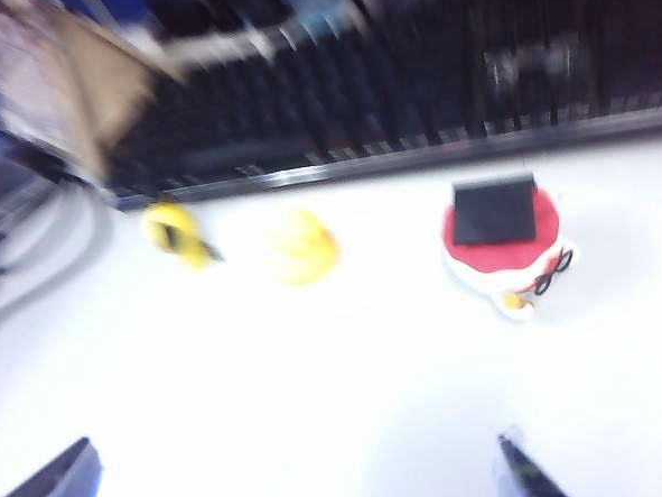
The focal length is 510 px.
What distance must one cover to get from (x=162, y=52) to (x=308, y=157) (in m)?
0.218

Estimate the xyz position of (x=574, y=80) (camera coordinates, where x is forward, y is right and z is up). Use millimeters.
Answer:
(278, 134, 92)

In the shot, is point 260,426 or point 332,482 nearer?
point 332,482

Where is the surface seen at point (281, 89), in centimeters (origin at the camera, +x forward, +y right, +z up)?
(36.6, -3.5, 11.4)

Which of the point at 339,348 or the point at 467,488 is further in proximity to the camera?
the point at 339,348

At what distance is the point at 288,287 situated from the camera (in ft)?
1.020

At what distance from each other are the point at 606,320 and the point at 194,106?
1.051 ft

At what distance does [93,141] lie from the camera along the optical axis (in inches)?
16.67

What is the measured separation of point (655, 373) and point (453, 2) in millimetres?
266

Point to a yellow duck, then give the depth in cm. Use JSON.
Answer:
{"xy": [301, 247], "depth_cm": 28.4}

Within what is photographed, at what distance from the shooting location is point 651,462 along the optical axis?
19.4 cm

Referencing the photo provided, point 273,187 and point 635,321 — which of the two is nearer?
point 635,321

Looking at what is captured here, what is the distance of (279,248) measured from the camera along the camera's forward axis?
11.43 inches

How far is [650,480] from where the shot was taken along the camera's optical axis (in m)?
0.190

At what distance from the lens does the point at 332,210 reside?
13.25 inches

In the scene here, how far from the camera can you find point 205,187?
37.1 cm

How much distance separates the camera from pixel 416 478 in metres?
0.221

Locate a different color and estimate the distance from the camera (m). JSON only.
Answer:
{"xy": [503, 247], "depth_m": 0.217}

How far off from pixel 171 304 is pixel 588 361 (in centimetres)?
24.7
